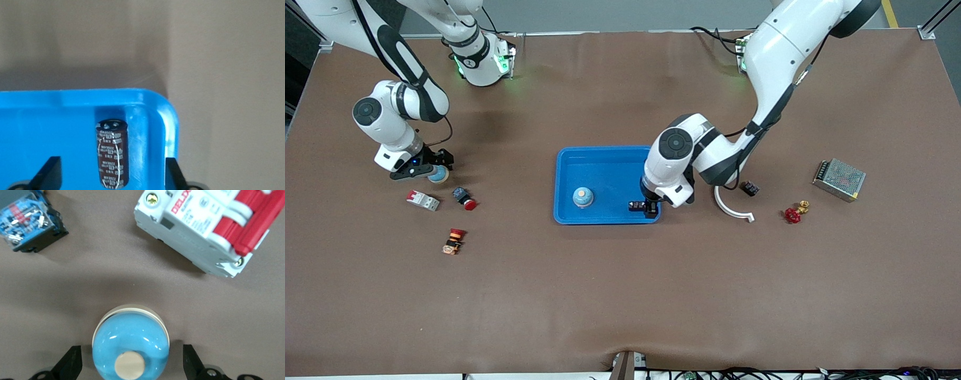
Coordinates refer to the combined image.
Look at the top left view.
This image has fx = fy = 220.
Can I get the width of the brown capacitor @ <112, 157>?
=> 2.8 cm
Need the brown capacitor @ <112, 157>'s length.
A. 10.8 cm
B. 6.5 cm
=> B
What's the distance to the blue tray @ <28, 99> from the camera position?
A. 10.8 cm
B. 18.2 cm
=> B
